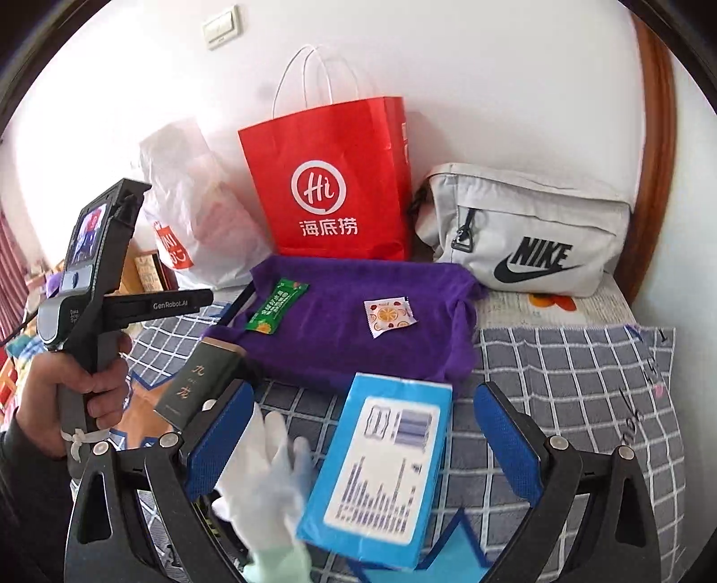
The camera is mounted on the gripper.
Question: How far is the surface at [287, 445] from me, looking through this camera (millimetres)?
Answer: approximately 197 mm

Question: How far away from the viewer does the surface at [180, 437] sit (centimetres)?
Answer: approximately 6.5 cm

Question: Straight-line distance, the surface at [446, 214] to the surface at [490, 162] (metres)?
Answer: approximately 0.151 m

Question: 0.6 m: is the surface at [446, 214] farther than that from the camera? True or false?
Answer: false

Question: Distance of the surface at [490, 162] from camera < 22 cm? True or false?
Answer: false

